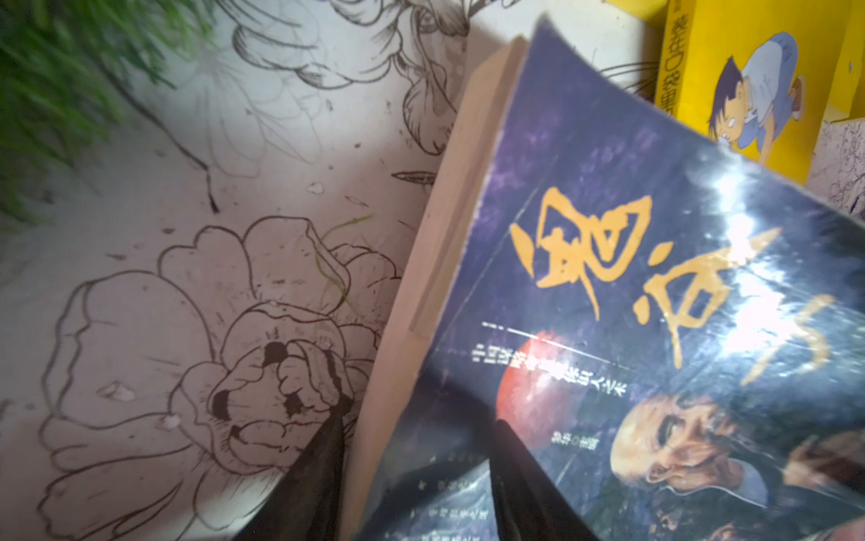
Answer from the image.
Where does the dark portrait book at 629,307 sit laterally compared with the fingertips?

right 0.066 metres

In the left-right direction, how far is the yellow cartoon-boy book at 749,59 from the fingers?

right 0.173 metres

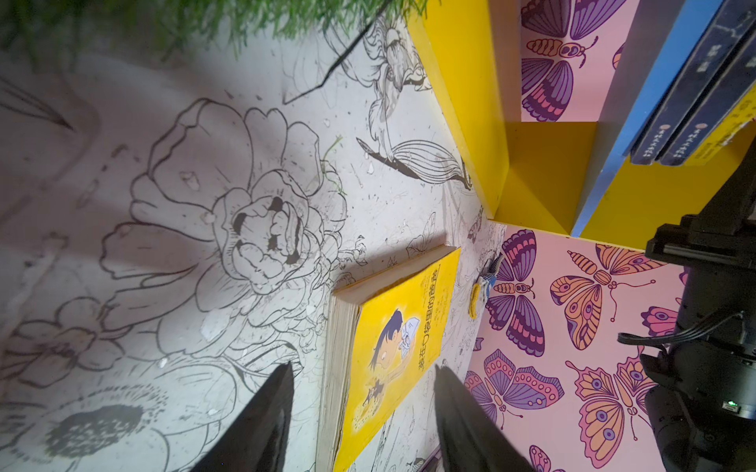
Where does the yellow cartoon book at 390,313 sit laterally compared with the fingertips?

right 0.022 metres

